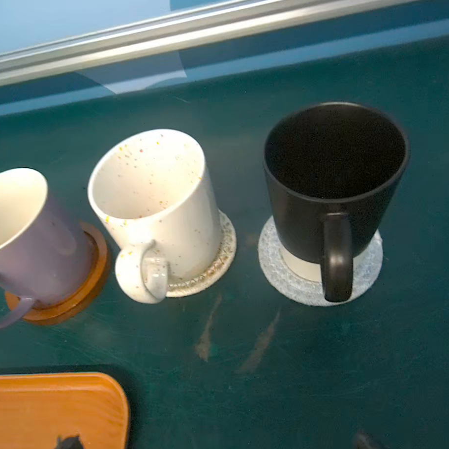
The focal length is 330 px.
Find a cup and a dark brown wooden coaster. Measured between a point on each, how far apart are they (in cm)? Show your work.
Cup: at (150, 192), depth ≈ 29.7 cm
Dark brown wooden coaster: at (48, 314), depth ≈ 31.1 cm
Gap across the image ≈ 14.4 cm
Depth gap = 31.1 - 29.7 = 1.4 cm
Total distance = √(gap across the image² + depth gap²) = √(14.4² + 1.4²) = 14.5 cm
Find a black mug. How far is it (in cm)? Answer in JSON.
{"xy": [337, 150], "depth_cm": 25.0}
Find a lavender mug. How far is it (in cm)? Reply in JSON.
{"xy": [6, 216], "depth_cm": 29.9}
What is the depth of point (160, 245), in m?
0.238
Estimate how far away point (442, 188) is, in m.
0.308
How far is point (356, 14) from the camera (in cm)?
40.8
